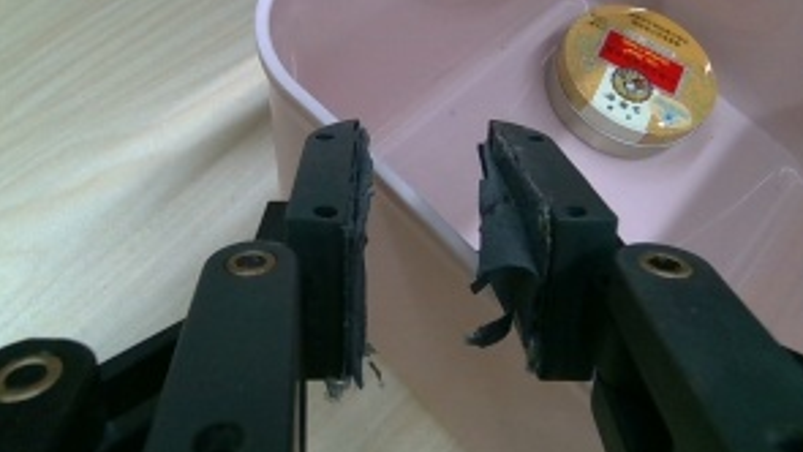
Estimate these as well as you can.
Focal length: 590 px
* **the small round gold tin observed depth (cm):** 25.4
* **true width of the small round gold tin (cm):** 6.7
